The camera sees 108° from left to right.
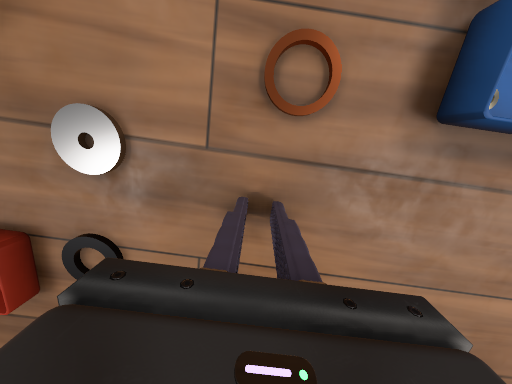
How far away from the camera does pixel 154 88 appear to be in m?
0.18

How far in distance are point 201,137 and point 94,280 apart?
154 millimetres

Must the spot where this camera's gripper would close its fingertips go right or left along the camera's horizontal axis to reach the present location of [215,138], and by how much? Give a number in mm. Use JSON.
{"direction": "left", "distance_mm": 45}

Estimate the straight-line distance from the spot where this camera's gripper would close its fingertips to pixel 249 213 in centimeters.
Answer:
1.3

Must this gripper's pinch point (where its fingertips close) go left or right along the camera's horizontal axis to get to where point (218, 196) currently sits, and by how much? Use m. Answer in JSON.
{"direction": "left", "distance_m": 0.045}

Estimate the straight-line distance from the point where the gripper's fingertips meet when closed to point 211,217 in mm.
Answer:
55

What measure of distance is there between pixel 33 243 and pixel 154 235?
0.491ft

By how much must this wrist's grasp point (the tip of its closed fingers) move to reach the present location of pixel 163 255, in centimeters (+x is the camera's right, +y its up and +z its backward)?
(-11.6, -5.8, -2.1)

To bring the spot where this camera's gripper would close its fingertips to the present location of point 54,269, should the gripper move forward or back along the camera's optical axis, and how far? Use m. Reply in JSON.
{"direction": "forward", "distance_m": 0.029}

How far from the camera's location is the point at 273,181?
20.1cm

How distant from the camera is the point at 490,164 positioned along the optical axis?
7.58 inches

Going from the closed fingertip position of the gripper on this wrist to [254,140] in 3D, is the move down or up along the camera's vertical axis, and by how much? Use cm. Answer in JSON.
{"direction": "up", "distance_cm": 7.1}

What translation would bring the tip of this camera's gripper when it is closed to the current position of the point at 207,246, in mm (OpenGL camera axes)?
(-61, -46, -16)

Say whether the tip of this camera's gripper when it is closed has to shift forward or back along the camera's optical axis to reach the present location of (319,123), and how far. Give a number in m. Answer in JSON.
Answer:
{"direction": "back", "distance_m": 0.022}

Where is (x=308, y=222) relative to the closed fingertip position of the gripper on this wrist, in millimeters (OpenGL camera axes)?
(56, -15, -6)

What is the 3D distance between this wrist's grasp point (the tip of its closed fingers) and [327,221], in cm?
7.9

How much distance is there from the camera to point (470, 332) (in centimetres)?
25.1

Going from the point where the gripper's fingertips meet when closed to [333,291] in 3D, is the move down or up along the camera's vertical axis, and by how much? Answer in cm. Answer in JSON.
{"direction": "down", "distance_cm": 1.9}

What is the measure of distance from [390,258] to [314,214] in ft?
0.36

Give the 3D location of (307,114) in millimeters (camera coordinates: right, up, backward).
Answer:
(48, 72, -176)
